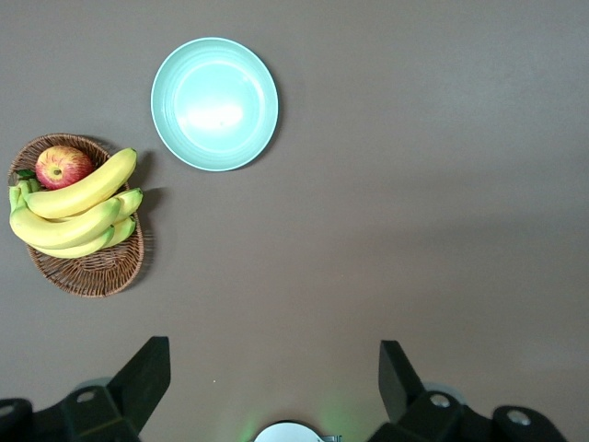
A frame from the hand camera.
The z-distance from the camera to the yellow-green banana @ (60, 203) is 0.519 m.
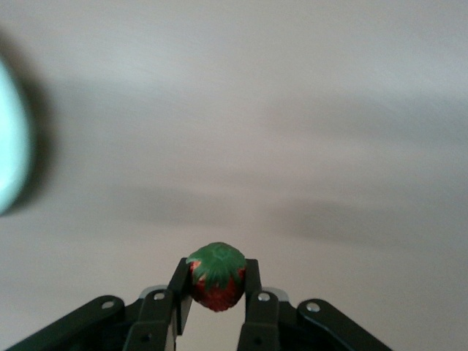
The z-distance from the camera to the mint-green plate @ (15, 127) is 0.232 m.
